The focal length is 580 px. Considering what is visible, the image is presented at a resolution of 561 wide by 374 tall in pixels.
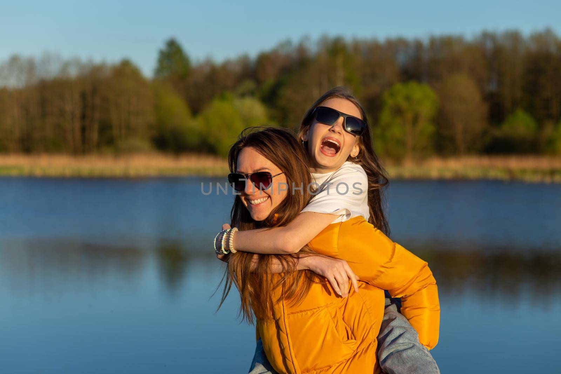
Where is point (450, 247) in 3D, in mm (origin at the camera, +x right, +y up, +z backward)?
(2464, -875, -8352)

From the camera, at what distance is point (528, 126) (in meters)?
42.3

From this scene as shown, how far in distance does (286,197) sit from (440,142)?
45.0 m

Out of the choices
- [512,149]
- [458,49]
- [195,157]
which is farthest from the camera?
[458,49]

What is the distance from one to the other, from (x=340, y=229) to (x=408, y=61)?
176ft

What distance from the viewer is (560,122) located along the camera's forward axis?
38188 mm

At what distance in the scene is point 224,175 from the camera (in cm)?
2625

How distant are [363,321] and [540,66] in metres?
49.9

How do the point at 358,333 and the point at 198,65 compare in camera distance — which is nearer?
the point at 358,333

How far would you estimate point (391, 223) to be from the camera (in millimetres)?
10875

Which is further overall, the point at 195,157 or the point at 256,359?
the point at 195,157

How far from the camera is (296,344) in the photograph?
2104mm

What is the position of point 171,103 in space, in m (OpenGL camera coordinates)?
(-8.61, 6.62, -45.69)

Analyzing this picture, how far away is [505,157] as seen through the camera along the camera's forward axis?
109ft

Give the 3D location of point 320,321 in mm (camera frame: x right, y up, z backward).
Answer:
(145, -489, -2086)

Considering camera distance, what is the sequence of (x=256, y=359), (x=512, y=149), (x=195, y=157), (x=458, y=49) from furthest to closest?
(x=458, y=49), (x=512, y=149), (x=195, y=157), (x=256, y=359)

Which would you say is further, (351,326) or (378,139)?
(378,139)

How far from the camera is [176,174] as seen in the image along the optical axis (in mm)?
27750

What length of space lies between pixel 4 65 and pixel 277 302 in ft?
141

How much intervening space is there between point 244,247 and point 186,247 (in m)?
5.99

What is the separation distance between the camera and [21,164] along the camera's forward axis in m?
29.1

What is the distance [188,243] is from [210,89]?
46591mm

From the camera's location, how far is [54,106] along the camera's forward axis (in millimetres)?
41750
